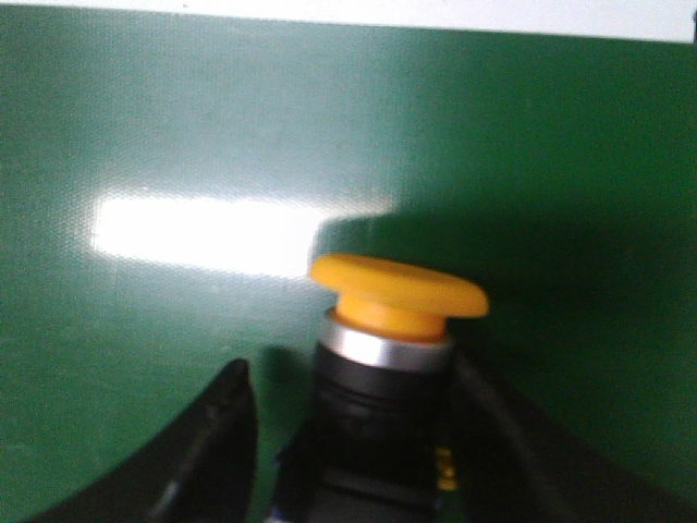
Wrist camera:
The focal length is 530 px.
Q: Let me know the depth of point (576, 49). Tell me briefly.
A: 13.0cm.
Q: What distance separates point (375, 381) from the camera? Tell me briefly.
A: 10.1cm.
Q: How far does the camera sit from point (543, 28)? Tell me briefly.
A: That's 13.3cm.
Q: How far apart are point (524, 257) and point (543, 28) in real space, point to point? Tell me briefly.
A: Roughly 5.7cm in a straight line.
